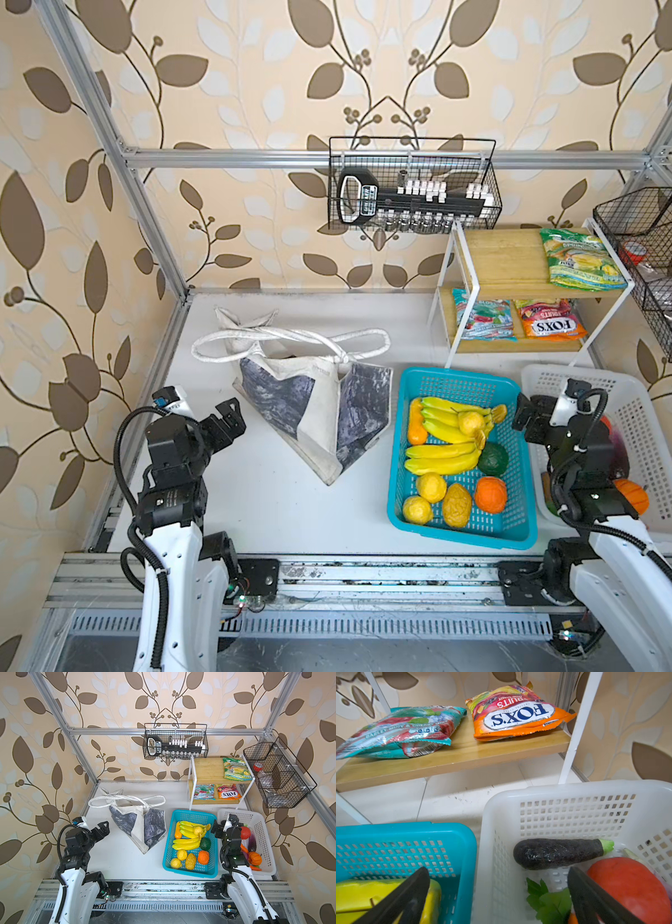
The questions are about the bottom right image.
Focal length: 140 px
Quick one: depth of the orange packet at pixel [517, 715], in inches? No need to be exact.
about 7 inches

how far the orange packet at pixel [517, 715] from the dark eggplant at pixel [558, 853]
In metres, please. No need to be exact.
about 0.19 metres

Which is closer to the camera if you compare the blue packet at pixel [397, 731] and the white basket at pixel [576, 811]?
the blue packet

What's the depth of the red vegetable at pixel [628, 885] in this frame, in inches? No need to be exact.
about 6 inches

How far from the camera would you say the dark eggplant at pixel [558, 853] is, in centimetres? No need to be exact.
about 20 centimetres

